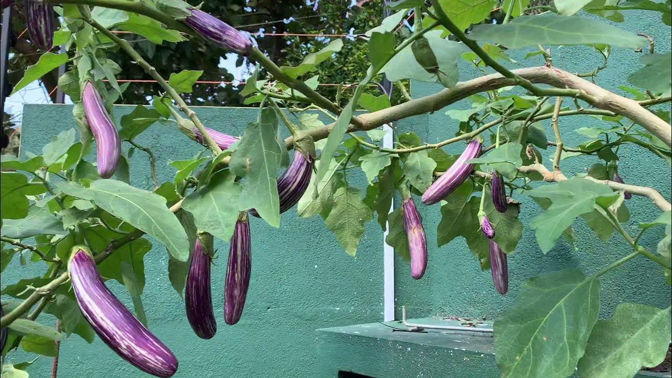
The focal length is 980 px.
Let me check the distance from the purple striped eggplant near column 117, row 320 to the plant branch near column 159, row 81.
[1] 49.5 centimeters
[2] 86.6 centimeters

1

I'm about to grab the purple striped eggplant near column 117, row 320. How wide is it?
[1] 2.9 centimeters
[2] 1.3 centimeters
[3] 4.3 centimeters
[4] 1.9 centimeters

3

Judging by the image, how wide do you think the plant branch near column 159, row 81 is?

0.8 centimeters

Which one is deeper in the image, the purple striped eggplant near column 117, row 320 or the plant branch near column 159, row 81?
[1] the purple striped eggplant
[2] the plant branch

2

